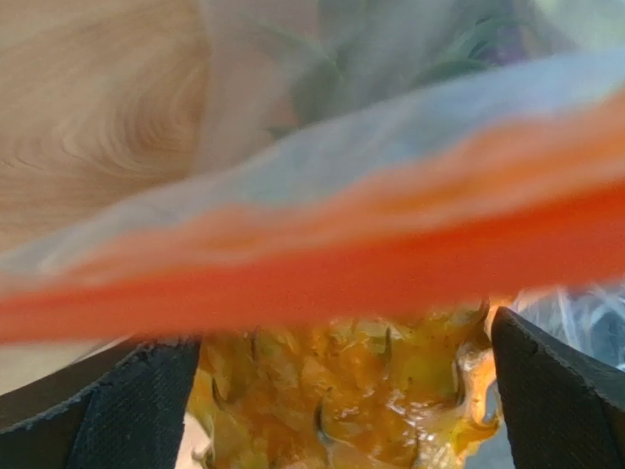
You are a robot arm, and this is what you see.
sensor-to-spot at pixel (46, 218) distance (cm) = 18.9
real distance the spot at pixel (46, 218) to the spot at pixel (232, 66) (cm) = 8.9
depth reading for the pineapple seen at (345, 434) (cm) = 12.3
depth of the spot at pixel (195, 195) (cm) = 21.6
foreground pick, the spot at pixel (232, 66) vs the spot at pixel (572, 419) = spot at pixel (572, 419)
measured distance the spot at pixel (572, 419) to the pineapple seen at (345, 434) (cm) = 5.1
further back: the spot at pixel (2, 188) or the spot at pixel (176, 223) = spot at pixel (176, 223)
